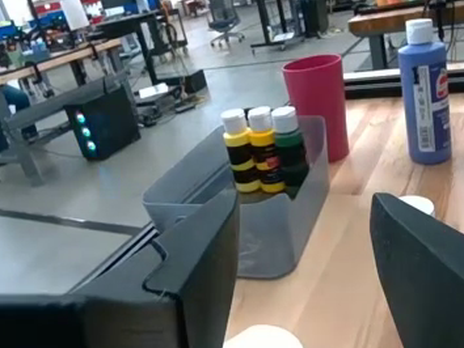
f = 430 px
Q1. Asked which side of the red cup located at (312,75) the white bottle cap located at (420,25) is on, which answer would be a lie, right or left?
A1. left

Q2. If a detector's box slid from the white bottle cap located at (420,25) onto the red cup located at (312,75) by mistake, did it slide right or left?
A2. left

